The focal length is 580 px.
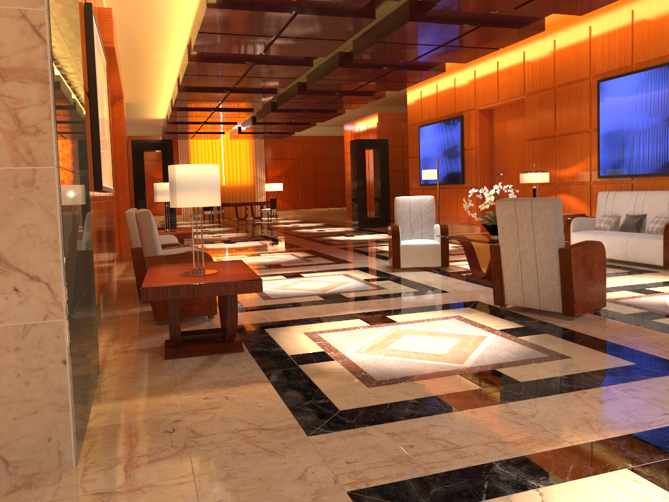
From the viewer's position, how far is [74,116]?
287 cm

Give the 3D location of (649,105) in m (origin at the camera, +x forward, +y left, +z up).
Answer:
(7.75, -4.21, 1.64)

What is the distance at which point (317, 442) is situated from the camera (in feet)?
8.11

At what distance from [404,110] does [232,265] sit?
19.5 m

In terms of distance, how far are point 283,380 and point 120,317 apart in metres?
2.50

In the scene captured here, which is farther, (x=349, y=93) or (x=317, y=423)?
(x=349, y=93)

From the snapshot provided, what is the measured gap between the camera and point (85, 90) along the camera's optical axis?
442 cm

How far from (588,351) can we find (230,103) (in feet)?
39.0

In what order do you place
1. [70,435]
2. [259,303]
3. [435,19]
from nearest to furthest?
[70,435], [259,303], [435,19]

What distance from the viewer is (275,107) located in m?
15.9

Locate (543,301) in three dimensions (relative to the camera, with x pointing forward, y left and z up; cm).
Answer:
(465, -168, -59)

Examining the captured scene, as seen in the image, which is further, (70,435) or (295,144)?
(295,144)

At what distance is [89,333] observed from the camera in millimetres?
3038

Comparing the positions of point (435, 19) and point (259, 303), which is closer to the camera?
point (259, 303)

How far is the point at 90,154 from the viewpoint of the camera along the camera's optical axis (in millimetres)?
4372

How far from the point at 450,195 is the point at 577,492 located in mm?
11215

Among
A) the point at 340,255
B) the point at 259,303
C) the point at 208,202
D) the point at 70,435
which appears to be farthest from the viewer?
the point at 340,255

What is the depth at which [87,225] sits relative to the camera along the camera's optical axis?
3238mm

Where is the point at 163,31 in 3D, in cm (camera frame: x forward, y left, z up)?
(1091, 322, 371)

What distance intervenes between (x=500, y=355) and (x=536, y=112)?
7.39 metres

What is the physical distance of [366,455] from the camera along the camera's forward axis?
7.64 ft

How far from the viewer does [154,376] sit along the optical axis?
3.44 metres

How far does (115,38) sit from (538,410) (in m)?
6.21
